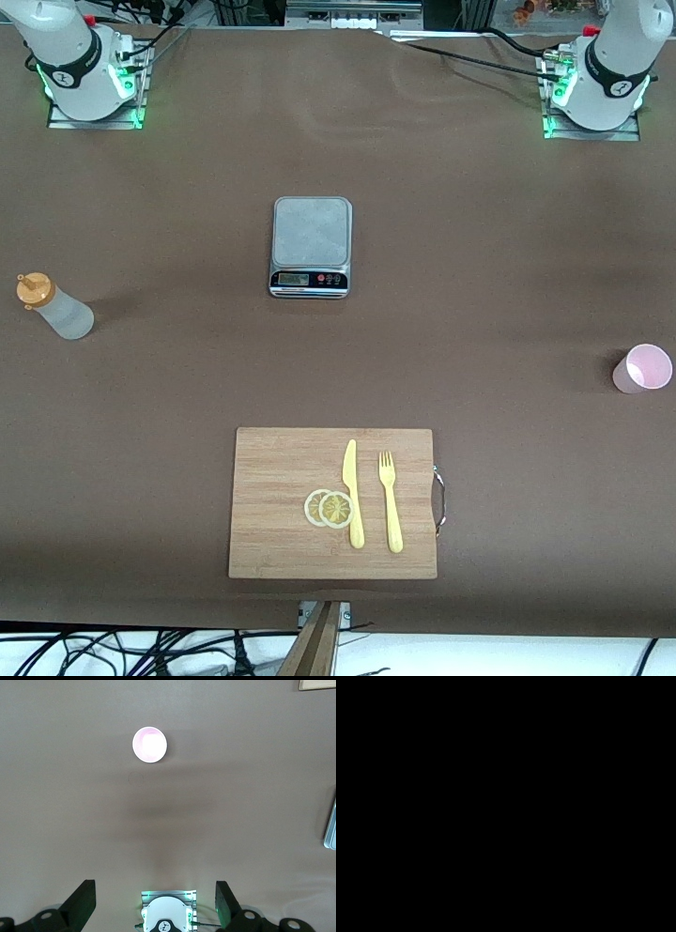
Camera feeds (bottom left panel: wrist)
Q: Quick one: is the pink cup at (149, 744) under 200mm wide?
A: Yes
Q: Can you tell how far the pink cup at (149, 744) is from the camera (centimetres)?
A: About 50.3cm
